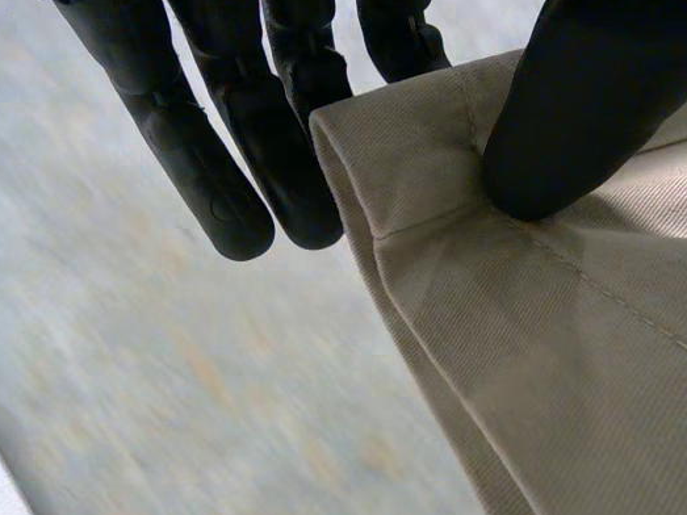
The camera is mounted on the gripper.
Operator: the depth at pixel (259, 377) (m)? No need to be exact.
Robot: 0.58 m
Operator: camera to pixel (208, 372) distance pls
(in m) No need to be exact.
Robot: 0.59 m
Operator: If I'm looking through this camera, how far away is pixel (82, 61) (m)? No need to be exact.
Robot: 0.70 m
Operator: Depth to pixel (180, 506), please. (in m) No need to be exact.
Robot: 0.55 m
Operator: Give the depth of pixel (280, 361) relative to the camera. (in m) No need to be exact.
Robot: 0.58 m
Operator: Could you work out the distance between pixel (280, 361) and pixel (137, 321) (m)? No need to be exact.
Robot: 0.17 m
